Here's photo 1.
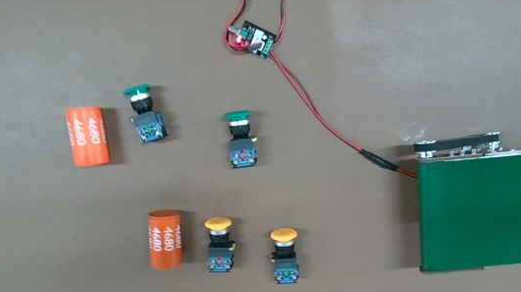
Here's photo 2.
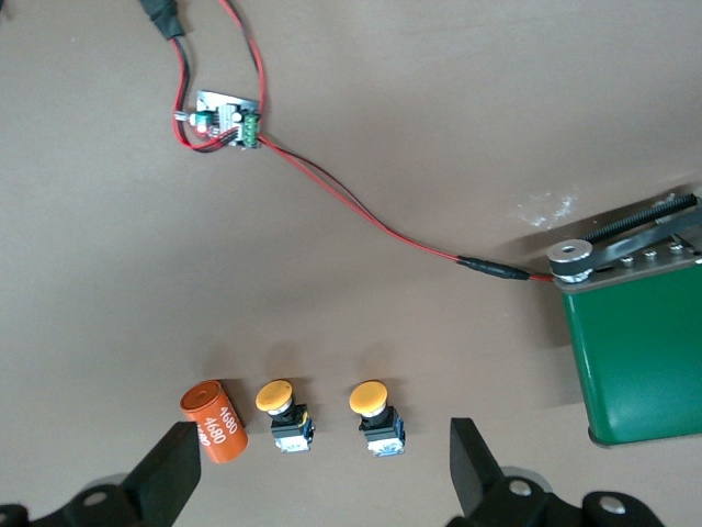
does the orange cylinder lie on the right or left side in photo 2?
Left.
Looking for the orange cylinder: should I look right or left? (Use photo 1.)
Left.
